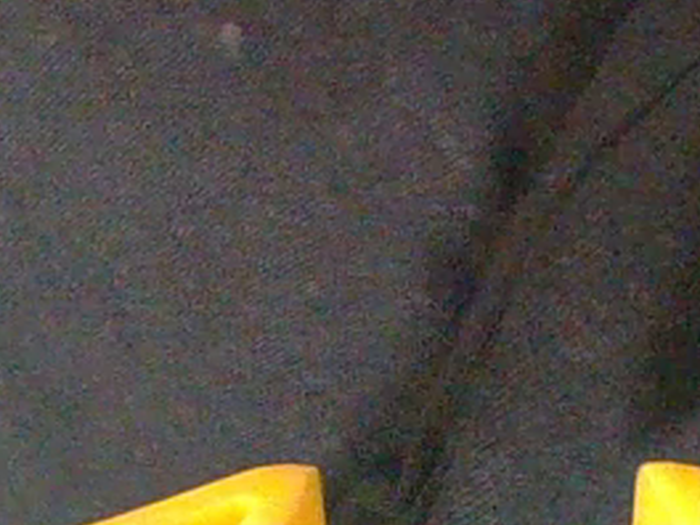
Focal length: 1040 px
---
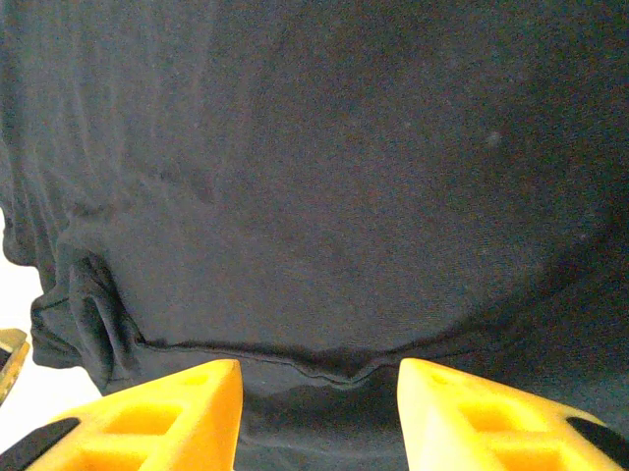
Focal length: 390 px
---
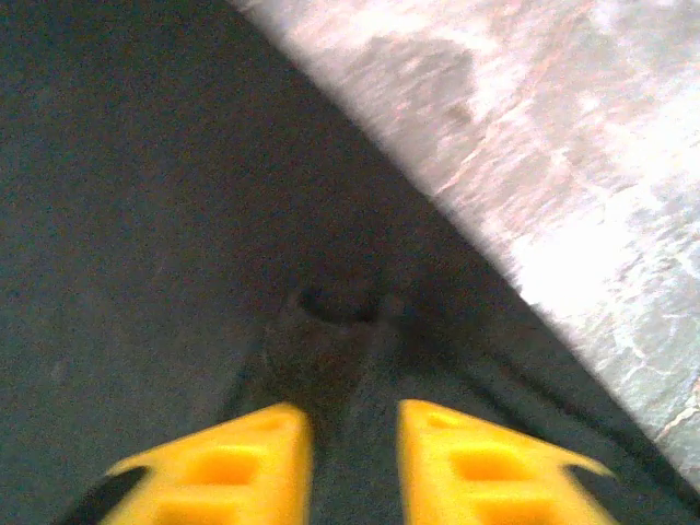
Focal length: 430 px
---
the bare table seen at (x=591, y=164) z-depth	89 mm
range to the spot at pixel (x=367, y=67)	86 mm
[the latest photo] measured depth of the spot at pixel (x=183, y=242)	101 mm
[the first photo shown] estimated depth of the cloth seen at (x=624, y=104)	110 mm
